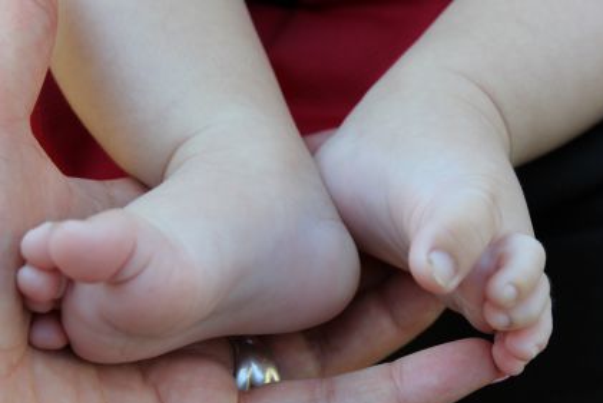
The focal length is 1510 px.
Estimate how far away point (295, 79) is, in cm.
37.8
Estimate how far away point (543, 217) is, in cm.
35.5
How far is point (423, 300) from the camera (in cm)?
34.6
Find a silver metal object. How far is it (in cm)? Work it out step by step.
Location: (252, 363)
Endpoints: (238, 337), (264, 385)
Span in pixels = √((264 - 238)² + (385 - 337)²) = 55 px
Physical span ≈ 1.2 cm
Depth = focal length · physical span / span in pixels = 1510 · 1.2 / 55 = 32.9 cm
